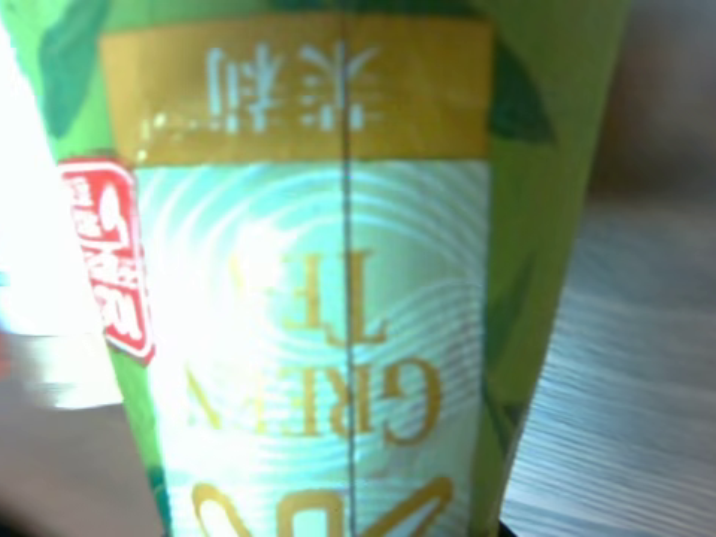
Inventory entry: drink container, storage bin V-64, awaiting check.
The green tea carton at (331, 299) or the spot at pixel (607, 469): which one is nearer the camera? Use a full sentence. -> Measured from the camera, the closer of the green tea carton at (331, 299) and the spot at pixel (607, 469) is the green tea carton at (331, 299).
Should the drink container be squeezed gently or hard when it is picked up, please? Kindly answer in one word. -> Gently
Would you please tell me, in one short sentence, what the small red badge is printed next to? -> The red badge is next to the pale panel of the label.
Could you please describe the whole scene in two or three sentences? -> A green tea container fills the middle of the view, with its printing upside down. Its label has a pale panel, a gold band, leaf designs and a small red badge. The background is blurry, with a greyish surface to the right and a bright white area to the left.
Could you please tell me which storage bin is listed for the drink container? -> The listed storage bin is V-64.
